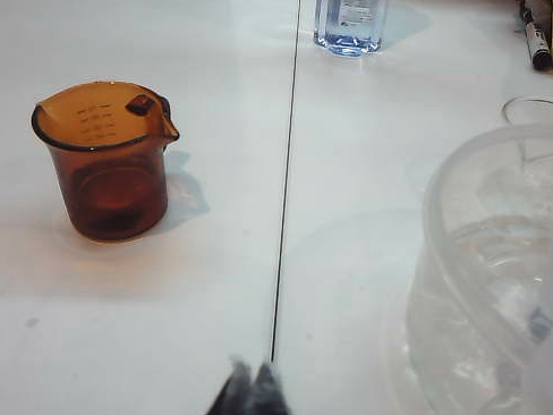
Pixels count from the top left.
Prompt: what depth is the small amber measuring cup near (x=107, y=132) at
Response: 27.1cm.

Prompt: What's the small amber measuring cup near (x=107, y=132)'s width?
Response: 5.7cm.

